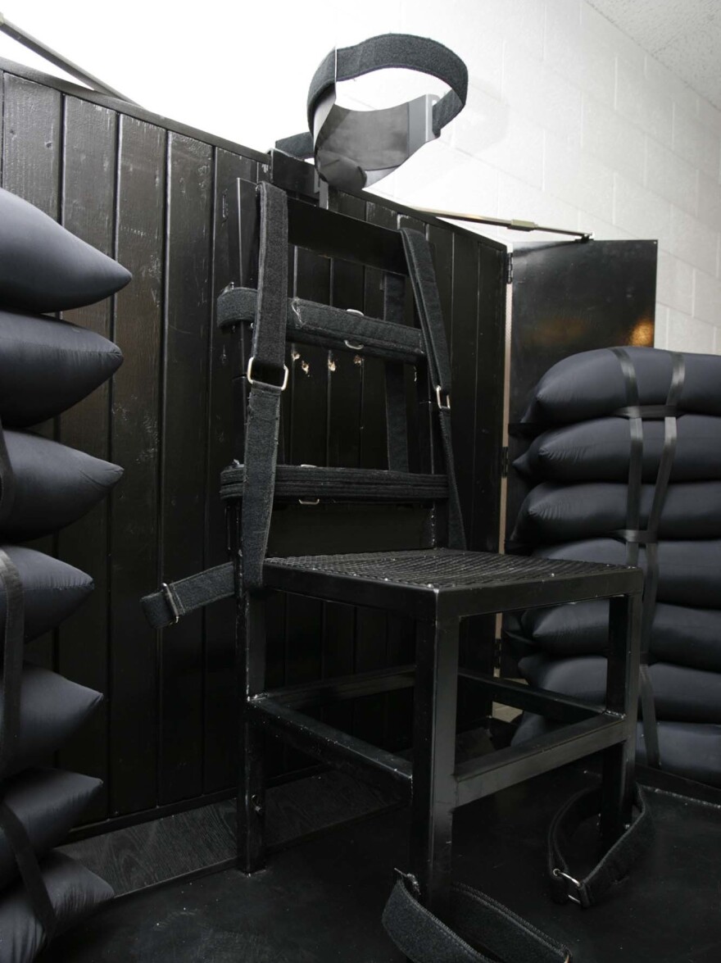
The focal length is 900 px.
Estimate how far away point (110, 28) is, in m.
1.669
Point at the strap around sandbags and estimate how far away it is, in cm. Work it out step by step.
Location: (655, 515)
Edge pixels: (628, 356), (649, 764)
Span in the image = √((649 − 628)² + (764 − 356)²) = 409 px
Physical span ≈ 83.4 cm
Distance from the camera = focal length × physical span ÷ span in the image = 900 × 83.4 ÷ 409 = 183.5 cm
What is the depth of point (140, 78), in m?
1.709
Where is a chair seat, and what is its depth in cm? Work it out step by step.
Location: (449, 579)
Edge pixels: (264, 577), (639, 583)
Span in the image = √((639 − 264)² + (583 − 577)²) = 375 px
Physical span ≈ 54.6 cm
Distance from the camera = focal length × physical span ÷ span in the image = 900 × 54.6 ÷ 375 = 131.0 cm
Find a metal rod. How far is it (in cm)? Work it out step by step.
Location: (502, 221)
Edge pixels: (412, 206), (591, 235)
Span in the image = √((591 − 412)² + (235 − 206)²) = 181 px
Physical span ≈ 45.5 cm
Distance from the camera = focal length × physical span ÷ span in the image = 900 × 45.5 ÷ 181 = 226.2 cm
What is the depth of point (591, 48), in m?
2.849
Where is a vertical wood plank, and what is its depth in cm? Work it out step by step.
Location: (87, 433)
Edge pixels: (87, 103), (87, 819)
Span in the image = 819 − 103 = 716 px
Physical span ≈ 118.7 cm
Distance from the camera = focal length × physical span ÷ span in the image = 900 × 118.7 ÷ 716 = 149.2 cm
